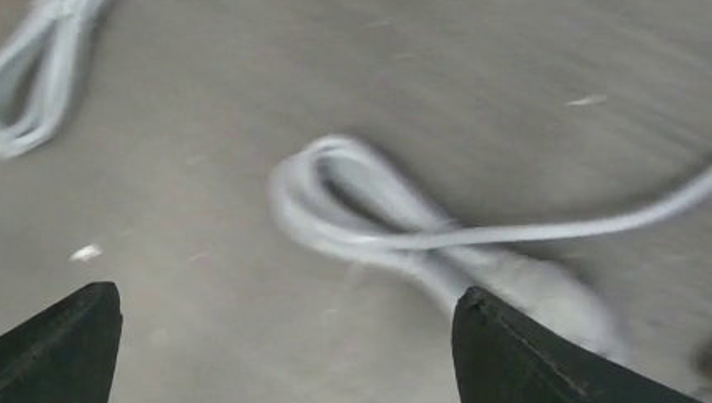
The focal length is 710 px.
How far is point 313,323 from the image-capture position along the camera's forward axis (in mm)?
362

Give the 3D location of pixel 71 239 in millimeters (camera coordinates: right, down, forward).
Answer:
(-161, 21, 390)

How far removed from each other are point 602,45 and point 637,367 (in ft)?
0.49

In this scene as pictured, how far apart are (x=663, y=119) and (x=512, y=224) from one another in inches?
3.24

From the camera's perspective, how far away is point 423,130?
1.169ft

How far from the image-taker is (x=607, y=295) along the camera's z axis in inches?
13.28

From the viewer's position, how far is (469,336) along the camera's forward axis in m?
0.14

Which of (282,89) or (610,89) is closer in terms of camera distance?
(610,89)

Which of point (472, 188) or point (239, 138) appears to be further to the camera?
point (239, 138)

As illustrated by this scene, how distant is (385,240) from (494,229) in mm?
48

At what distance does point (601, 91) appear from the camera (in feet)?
1.12

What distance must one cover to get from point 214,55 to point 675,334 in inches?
10.38

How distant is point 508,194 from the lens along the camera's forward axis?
1.141ft

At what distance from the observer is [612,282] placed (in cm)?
33.7

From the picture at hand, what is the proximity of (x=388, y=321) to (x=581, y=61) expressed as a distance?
6.07 inches

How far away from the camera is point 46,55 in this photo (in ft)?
1.29

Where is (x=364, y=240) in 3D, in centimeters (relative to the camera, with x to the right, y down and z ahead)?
(0.3, 1.8, 32.9)

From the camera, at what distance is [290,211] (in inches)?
13.77

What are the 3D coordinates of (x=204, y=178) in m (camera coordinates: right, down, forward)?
(-0.081, -0.012, 0.377)

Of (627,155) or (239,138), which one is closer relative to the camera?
(627,155)

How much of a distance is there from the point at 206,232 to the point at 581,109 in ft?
0.65
